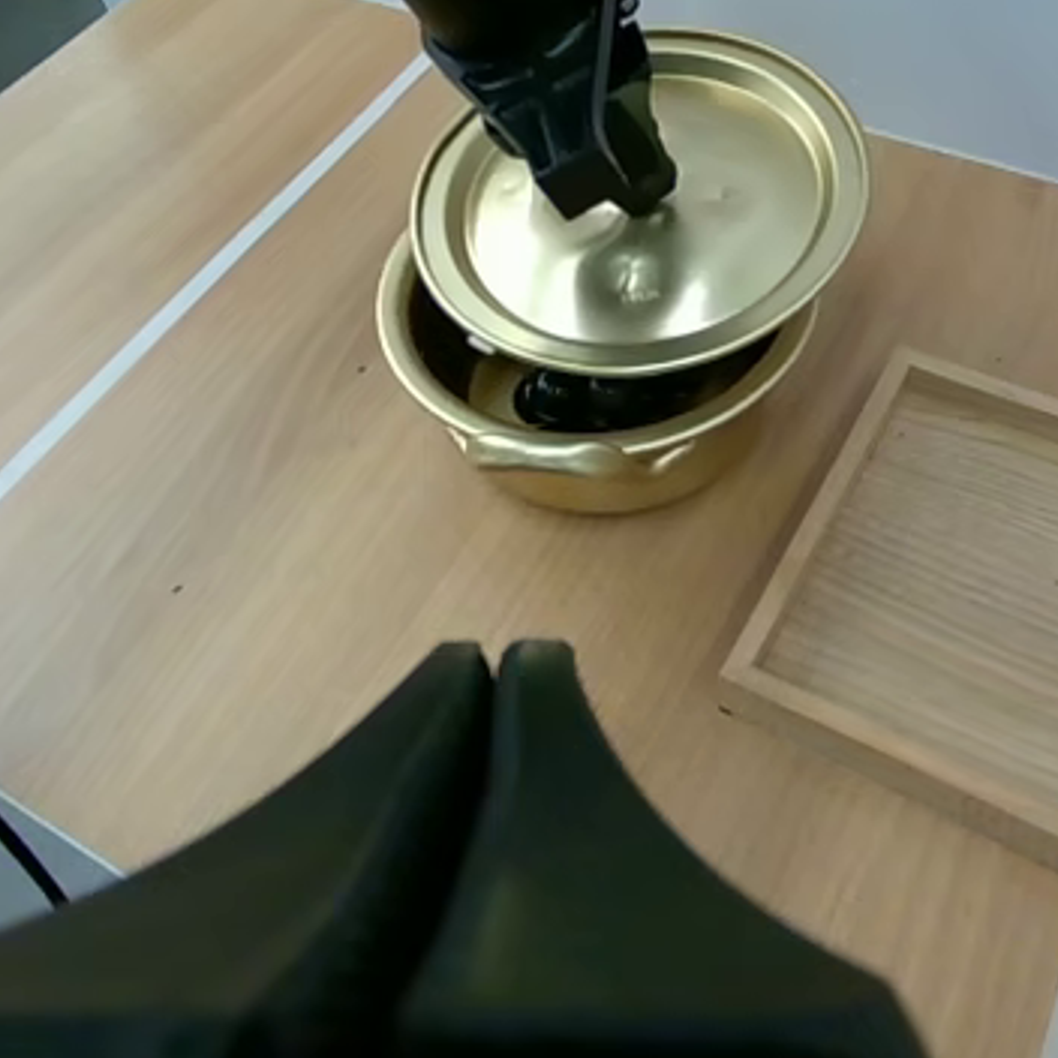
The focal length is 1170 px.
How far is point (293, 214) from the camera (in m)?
0.584
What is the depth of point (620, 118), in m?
0.371
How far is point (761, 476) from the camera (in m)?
0.461
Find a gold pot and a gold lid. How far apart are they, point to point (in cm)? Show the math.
Gold pot: pixel (653, 467), depth ≈ 40.3 cm
Gold lid: pixel (617, 296), depth ≈ 40.1 cm
Gap in the image plane ≈ 6.0 cm
Depth gap = 40.3 − 40.1 = 0.2 cm
Distance = √(gap in the image plane² + depth gap²) = √(6.0² + 0.2²) = 6.0 cm
